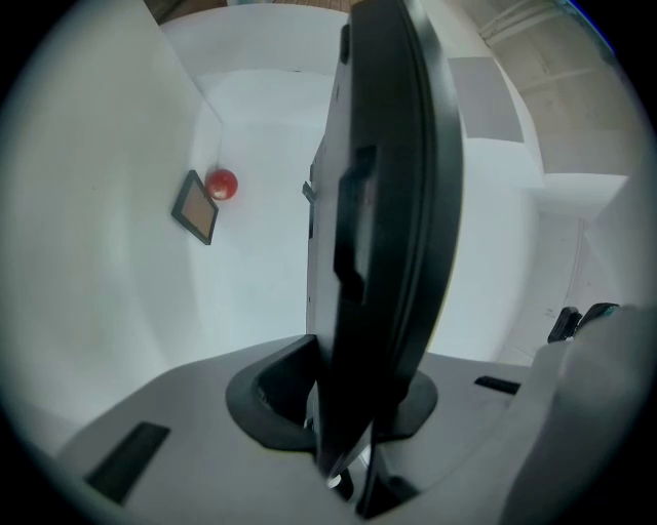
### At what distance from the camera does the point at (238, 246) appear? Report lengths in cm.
43.2 cm

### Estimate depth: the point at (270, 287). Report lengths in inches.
19.0 in

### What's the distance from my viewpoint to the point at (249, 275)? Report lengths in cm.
45.9 cm

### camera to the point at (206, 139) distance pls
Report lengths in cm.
32.6 cm

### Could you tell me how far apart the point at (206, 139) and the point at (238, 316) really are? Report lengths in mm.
585 mm

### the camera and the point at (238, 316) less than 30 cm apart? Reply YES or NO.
NO

